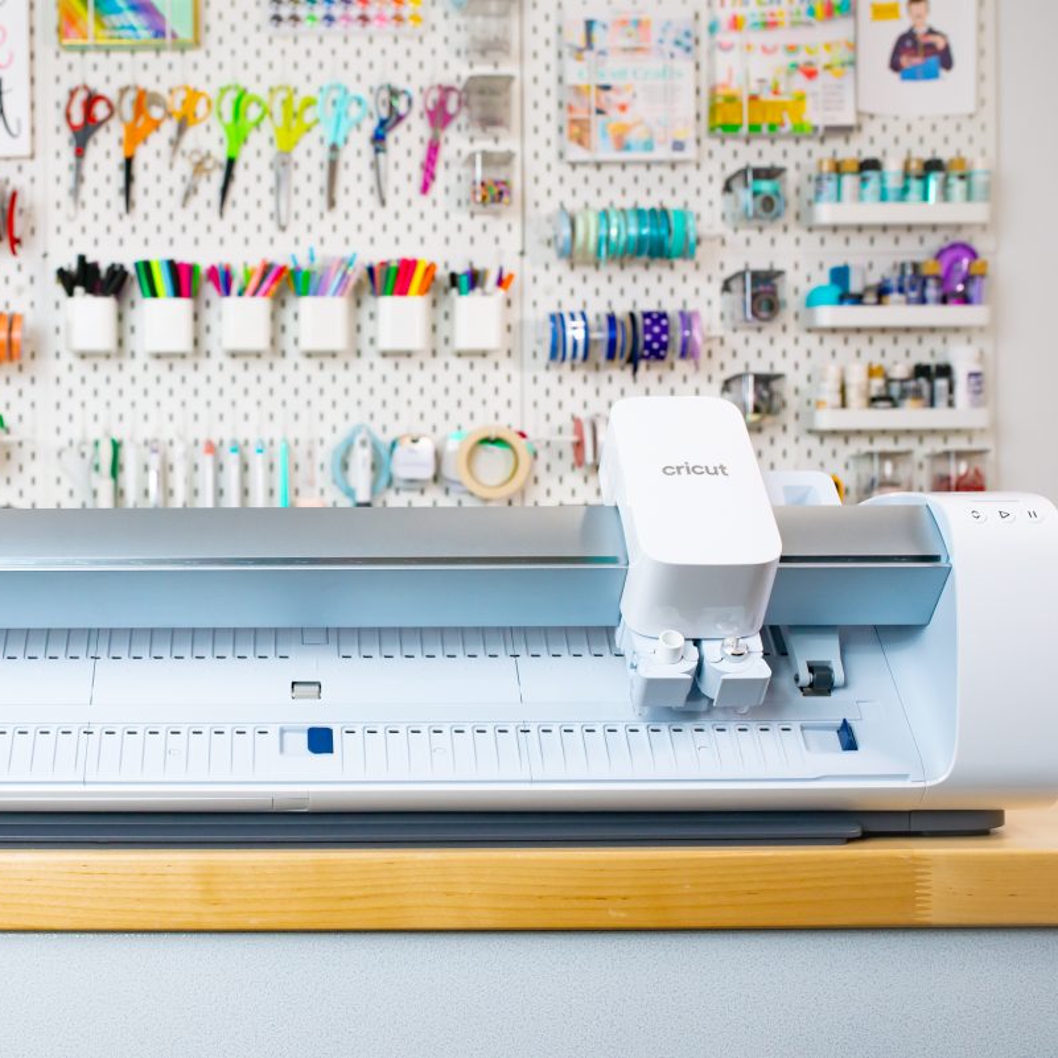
Next: overall length of the green-handled scissors located at (285, 140). (Unit: m) Number only.
0.18
What is the longest dimension of the pink-handled scissors located at (437, 124) in m? Number only.
0.14
Quick question, how long is the orange-handled scissors located at (136, 128) in m? Number only.
0.16
distance from the cricut cutting machine located at (326, 665) to the green-handled scissors located at (285, 140) in m? Number only.
1.14
Which one is closer up, the cricut cutting machine located at (326, 665) or the green-handled scissors located at (285, 140)?
cricut cutting machine
